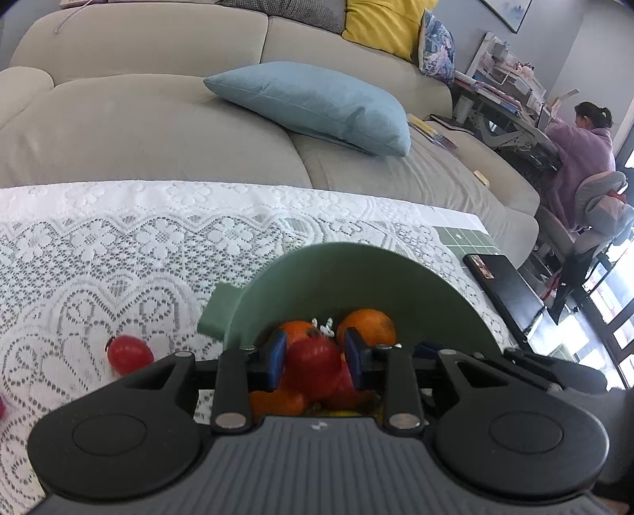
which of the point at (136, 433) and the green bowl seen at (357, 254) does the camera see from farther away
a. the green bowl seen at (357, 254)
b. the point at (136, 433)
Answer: a
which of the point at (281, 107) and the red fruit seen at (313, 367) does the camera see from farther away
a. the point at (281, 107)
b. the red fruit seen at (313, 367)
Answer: a
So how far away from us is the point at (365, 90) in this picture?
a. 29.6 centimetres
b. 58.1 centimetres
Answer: b
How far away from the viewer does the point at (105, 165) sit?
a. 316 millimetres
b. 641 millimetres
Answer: a
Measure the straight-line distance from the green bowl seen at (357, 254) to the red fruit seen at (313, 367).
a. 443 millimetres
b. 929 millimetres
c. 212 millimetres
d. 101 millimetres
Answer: d
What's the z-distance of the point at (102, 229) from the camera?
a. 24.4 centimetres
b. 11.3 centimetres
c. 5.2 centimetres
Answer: a
